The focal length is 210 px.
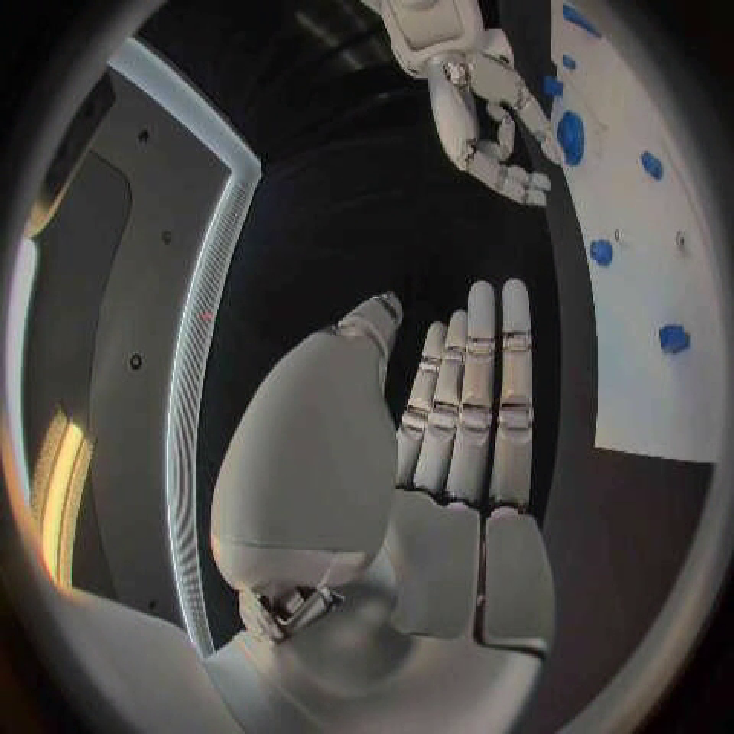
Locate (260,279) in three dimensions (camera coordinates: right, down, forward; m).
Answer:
(-0.473, -0.305, 0.793)

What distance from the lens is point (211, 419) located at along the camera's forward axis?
74.8 centimetres

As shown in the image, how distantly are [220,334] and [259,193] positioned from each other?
806mm

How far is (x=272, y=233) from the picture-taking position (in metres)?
0.844

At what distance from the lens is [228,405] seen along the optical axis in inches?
28.08

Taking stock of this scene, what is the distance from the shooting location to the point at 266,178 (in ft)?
3.529

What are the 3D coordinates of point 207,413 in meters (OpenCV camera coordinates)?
(-0.750, 0.172, 0.769)

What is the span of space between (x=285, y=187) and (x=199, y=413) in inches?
41.26

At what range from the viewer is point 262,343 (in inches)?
27.51

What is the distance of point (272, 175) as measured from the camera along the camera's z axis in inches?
41.17

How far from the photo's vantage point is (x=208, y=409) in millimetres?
771

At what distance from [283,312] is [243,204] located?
943 mm

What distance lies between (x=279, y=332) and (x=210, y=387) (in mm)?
477

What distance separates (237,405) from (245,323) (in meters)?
0.276

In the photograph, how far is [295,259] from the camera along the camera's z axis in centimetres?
72.6

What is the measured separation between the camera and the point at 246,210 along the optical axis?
105.9 cm

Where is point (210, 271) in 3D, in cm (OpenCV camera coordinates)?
(-87.9, -42.2, 89.2)

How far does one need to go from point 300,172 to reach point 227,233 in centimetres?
52.6
